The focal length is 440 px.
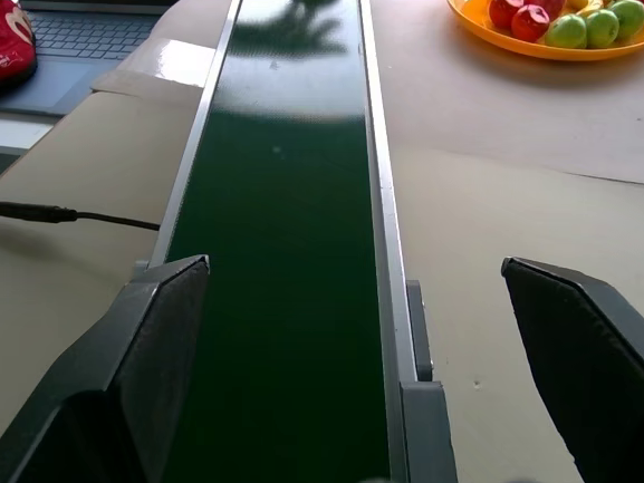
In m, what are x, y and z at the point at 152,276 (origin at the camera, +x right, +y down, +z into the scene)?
(-0.032, 0.007, 0.082)

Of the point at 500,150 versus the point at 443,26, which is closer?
the point at 500,150

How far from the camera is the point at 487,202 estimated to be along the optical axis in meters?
0.252

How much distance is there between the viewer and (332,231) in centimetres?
15.9

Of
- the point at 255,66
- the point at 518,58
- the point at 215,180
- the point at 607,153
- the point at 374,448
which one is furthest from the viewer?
the point at 518,58

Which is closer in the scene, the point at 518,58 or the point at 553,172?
the point at 553,172

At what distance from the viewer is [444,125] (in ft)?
0.987

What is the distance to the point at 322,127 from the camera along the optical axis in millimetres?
195

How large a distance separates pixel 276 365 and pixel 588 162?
0.824 feet

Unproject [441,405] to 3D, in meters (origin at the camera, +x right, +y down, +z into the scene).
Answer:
(0.035, 0.049, 0.128)

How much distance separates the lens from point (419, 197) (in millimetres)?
257

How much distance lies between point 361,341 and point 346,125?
10.4 cm

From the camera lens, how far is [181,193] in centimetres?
18.2

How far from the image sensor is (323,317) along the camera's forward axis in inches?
5.41

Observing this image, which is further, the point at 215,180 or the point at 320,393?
the point at 215,180

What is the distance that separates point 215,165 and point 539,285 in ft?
0.457

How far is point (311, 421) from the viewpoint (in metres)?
0.120

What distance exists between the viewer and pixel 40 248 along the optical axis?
252mm

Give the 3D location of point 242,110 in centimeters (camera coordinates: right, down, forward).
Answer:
(-3.7, -6.1, 20.7)

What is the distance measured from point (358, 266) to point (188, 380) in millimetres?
84

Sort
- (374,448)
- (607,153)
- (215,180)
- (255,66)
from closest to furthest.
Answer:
(374,448) < (215,180) < (255,66) < (607,153)

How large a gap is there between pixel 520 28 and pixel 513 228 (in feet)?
0.751

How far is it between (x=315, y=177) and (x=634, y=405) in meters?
0.130
